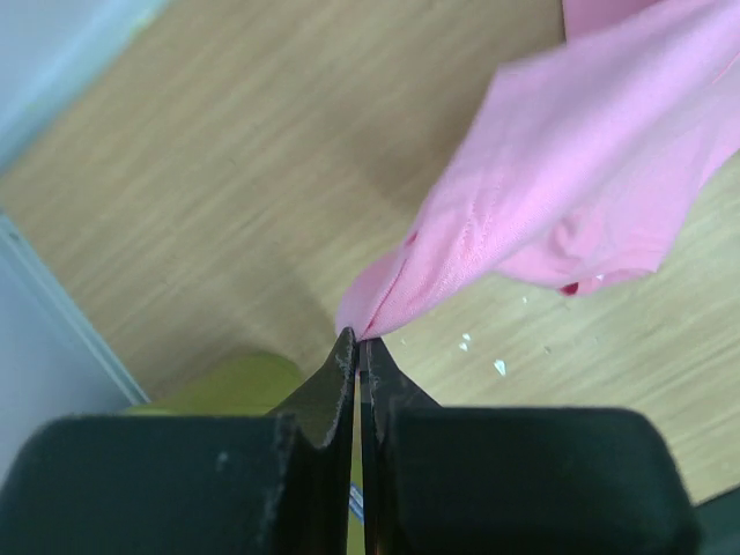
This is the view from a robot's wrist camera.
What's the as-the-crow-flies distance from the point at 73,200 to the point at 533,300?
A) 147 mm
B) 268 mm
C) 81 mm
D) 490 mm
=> D
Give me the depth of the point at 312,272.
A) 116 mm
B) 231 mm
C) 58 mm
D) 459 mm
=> D
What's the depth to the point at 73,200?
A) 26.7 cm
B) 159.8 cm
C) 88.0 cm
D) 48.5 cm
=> D
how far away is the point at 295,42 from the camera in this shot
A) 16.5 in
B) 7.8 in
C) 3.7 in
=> A
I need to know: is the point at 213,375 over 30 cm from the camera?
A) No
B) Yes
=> B
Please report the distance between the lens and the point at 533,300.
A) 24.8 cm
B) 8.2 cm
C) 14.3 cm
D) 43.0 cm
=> D
